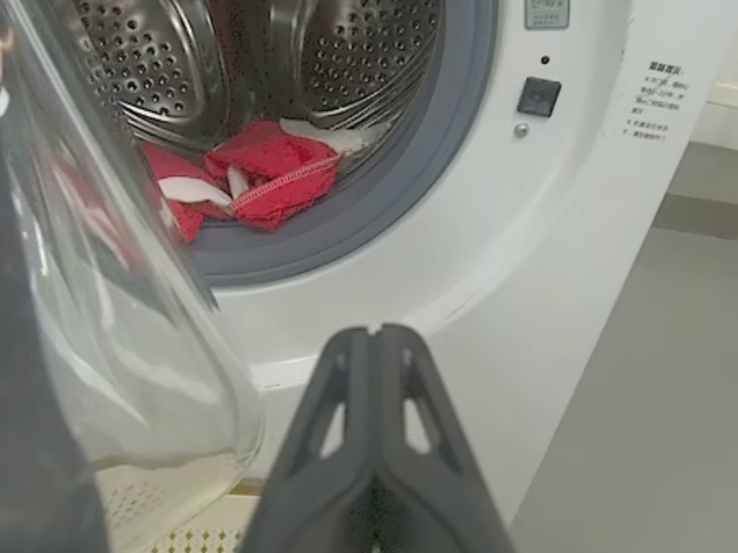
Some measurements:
The distance from the camera to point (557, 301) is 53.3 centimeters.
The distance separating point (462, 40) and point (455, 355) is roughly 21.7 centimeters.
Relative to the camera, point (445, 84) sits at a depth of 45.6 centimeters.
The vector from point (297, 7) to point (542, 231) has a length of 38.8 centimeters.
The nearer to the camera, of point (629, 386) and point (455, 355), is point (455, 355).
Of point (297, 7) and point (462, 40), the more remote from the camera is point (297, 7).
